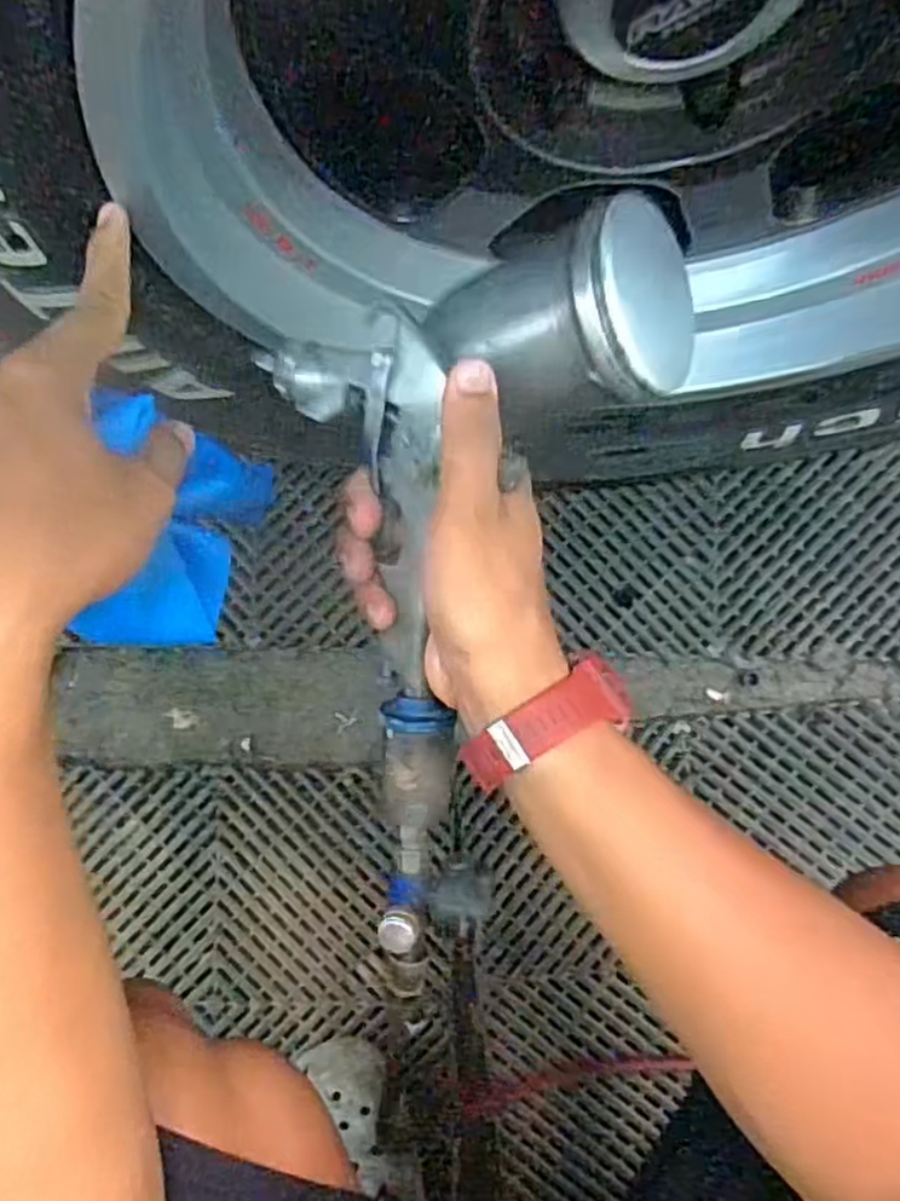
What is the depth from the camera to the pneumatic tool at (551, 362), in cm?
37.9
